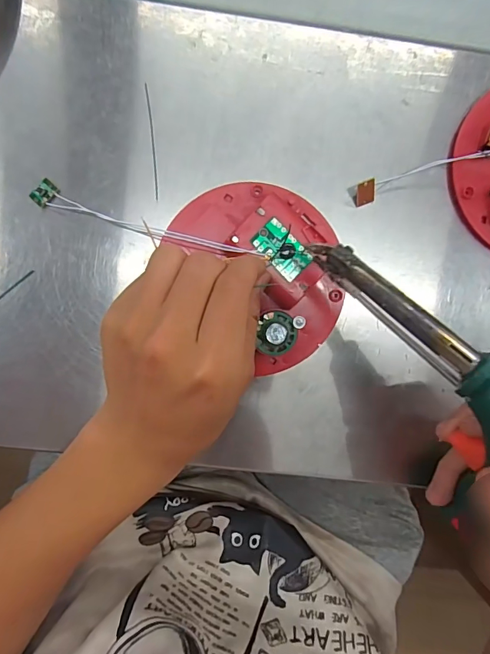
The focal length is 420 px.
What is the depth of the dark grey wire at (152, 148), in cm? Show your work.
Opposite edges: (146, 82), (157, 201)
True size: about 7.7 cm
Size in the image = sqrt((157 - 146)^2 + (201 - 82)^2) = 120 px
Depth = focal length * true size / size in the image = 420 * 7.7 / 120 = 26.9 cm
